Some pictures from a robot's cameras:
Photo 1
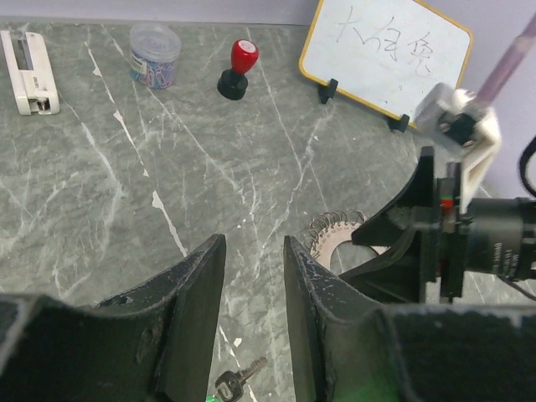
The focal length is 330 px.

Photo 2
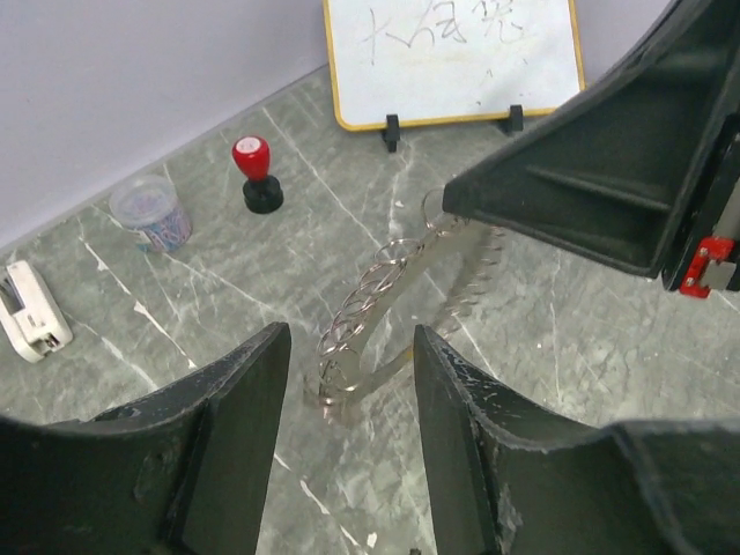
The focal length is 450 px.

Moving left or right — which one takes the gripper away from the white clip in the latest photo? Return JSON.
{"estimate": "right"}

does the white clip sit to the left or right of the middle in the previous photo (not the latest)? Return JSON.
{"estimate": "left"}

